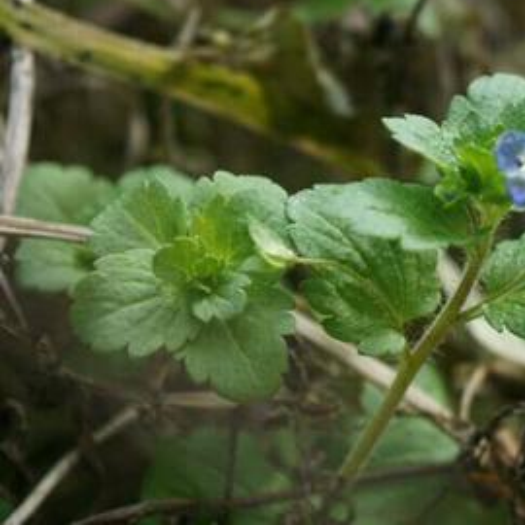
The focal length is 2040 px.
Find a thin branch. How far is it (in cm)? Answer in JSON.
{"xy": [372, 370], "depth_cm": 24.6}
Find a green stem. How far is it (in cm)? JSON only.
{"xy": [415, 364], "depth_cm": 21.3}
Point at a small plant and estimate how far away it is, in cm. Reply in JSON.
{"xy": [485, 177], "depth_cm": 20.0}
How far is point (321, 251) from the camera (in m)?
0.210
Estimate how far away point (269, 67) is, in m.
0.280
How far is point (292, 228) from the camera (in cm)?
20.8
